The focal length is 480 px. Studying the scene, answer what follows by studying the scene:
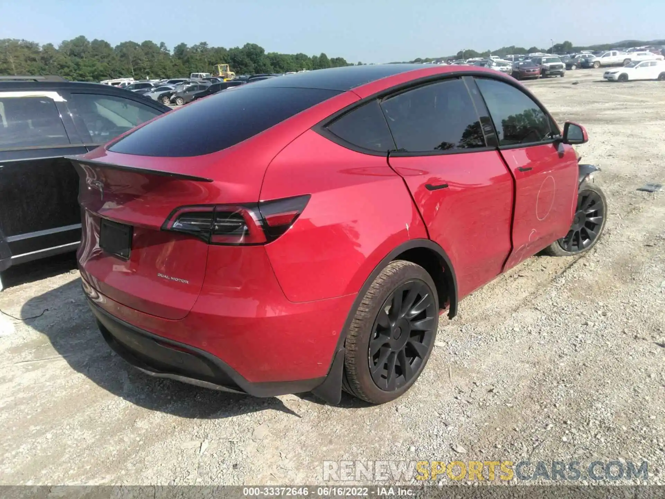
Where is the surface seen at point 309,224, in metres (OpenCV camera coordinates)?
(-0.10, -0.11, 2.05)

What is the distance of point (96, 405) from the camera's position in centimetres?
275

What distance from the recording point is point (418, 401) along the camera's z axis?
8.86 feet

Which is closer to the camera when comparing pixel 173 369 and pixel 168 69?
pixel 173 369

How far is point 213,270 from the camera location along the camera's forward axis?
202cm

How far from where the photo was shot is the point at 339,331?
2227 mm

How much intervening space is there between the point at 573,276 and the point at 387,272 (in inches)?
98.8

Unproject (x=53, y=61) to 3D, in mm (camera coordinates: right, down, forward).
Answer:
(-43463, -29290, 74375)

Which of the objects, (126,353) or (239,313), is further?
(126,353)

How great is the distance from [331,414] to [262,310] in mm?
947

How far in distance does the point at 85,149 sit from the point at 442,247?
348 centimetres

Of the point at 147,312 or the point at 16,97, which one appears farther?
the point at 16,97

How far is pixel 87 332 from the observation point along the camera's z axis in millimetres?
3537

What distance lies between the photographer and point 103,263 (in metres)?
2.45

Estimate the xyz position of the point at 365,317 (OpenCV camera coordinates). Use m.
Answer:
(0.16, 0.33, 2.31)

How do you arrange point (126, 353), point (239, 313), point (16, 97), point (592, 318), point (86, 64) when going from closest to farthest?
point (239, 313)
point (126, 353)
point (592, 318)
point (16, 97)
point (86, 64)

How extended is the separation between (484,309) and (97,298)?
2674mm

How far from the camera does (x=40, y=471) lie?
7.54ft

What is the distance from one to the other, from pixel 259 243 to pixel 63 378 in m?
1.95

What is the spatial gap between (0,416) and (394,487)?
7.31ft

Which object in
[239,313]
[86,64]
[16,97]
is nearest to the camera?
[239,313]

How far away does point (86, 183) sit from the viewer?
259 cm

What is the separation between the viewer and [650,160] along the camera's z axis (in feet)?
27.4
